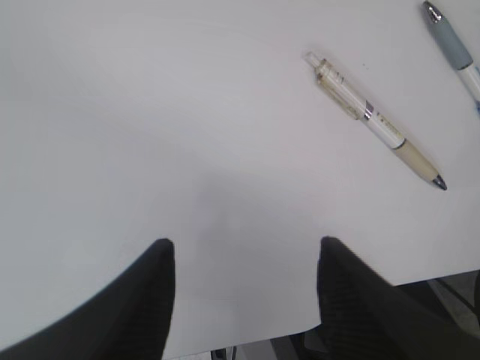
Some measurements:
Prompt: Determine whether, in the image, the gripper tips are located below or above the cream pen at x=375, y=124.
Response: Below.

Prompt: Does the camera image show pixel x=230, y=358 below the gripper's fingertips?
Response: Yes.

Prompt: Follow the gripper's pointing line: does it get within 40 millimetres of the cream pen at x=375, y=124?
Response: No.

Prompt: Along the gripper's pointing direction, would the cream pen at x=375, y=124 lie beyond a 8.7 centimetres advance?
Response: Yes.

